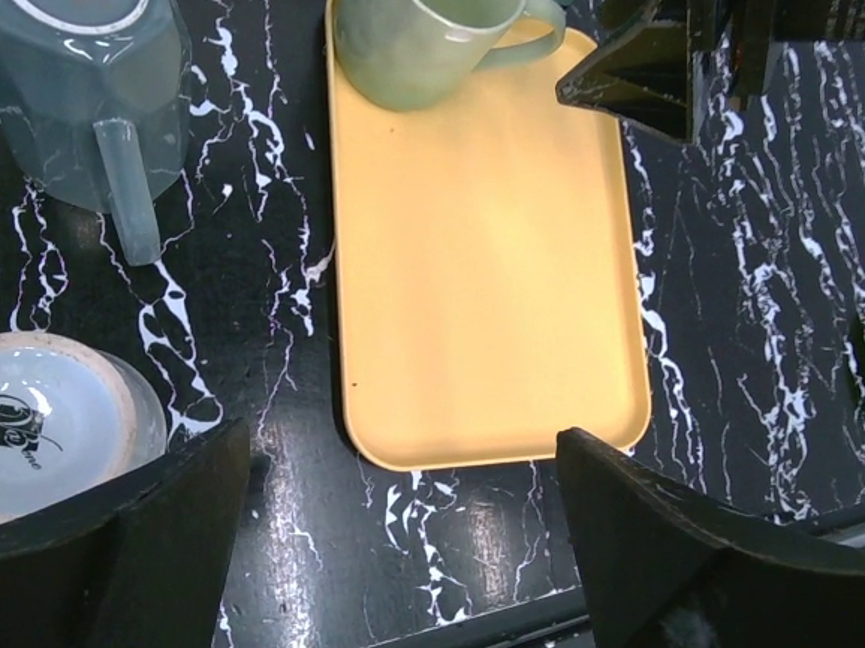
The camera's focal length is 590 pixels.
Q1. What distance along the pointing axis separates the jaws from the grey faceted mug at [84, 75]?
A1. 12.6 centimeters

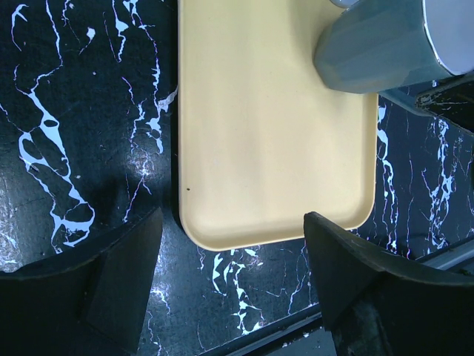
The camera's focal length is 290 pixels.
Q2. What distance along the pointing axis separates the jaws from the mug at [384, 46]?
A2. 13.1 centimeters

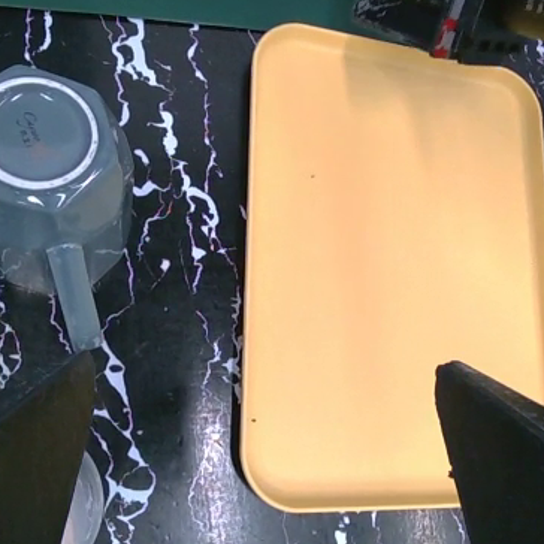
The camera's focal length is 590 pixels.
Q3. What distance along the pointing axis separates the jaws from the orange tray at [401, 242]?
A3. 19.7 centimeters

